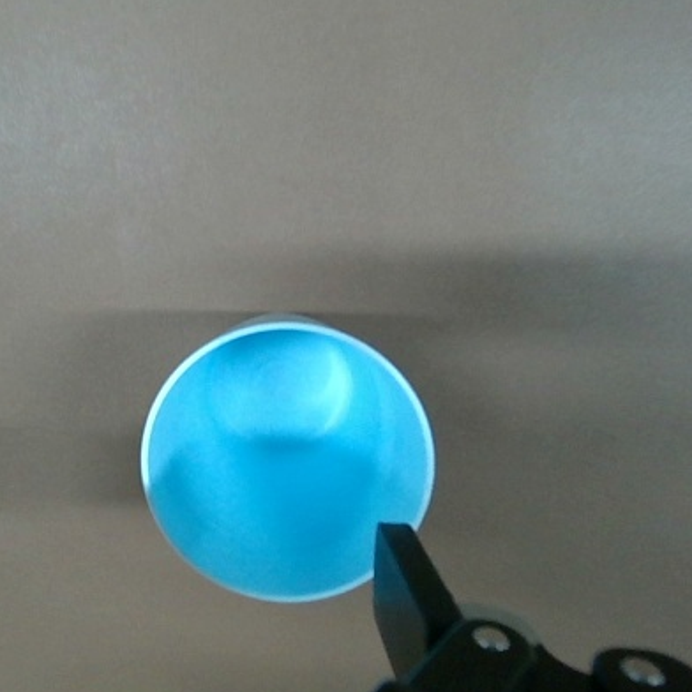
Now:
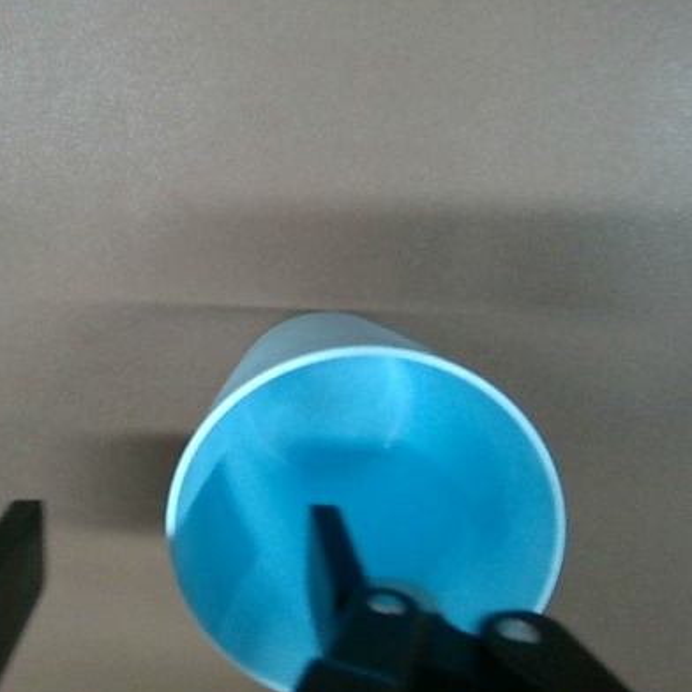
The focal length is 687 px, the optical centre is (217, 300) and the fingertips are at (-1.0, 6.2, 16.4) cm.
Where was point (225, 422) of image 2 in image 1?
[191, 402]
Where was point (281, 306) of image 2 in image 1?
[242, 310]
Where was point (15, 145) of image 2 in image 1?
[26, 187]
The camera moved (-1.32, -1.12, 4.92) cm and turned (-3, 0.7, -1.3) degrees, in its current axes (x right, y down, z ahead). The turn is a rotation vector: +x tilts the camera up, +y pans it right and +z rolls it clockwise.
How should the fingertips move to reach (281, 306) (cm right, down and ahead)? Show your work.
Same point in image 1: (242, 310)
Lens distortion: small
With the camera's turn undone = (242, 310) rotated by (3, -0.7, 1.3) degrees = (234, 274)
Disparity in x = 234 - 281 = -47 px
Pixels from centre = 234 - 217 = 17 px
Depth = (focal length * move right - pixels from centre * move ahead) / disparity = (687 * (-1.32) - 17 * 4.92) / (-47) = (-906.84 - 83.64) / (-47) = -990.48 / (-47) = 21.1 cm
Right of the camera = (x - centre x) * depth / focal length = (281 - 217) * 21.1 / 687 = 2.0 cm
Down from the camera = (y - centre y) * depth / focal length = (306 - 300) * 21.1 / 687 = 0.2 cm
From the fingertips = (right, down, depth) - fingertips = (2.0, 0.2, 21.1) - (-1.0, 6.2, 16.4) = (3.0, -6.0, 4.7) cm
Is that point where the fingertips would close? no
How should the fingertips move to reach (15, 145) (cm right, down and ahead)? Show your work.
Same point in image 1: (26, 187)
Lens distortion: small
With the camera's turn undone = (26, 187) rotated by (3, -0.7, 1.3) degrees = (18, 145)
Disparity in x = 18 - 15 = 3 px, too small to triangulate
Depth by eye ~ 20.5 cm
Right of the camera = (x - centre x) * depth / focal length = (15 - 217) * 20.5 / 687 = -6.0 cm
Down from the camera = (y - centre y) * depth / focal length = (145 - 300) * 20.5 / 687 = -4.6 cm
From the fingertips = (right, down, depth) - fingertips = (-6.0, -4.6, 20.5) - (-1.0, 6.2, 16.4) = (-5.0, -10.8, 4.1) cm
Is that point where the fingertips would close? no
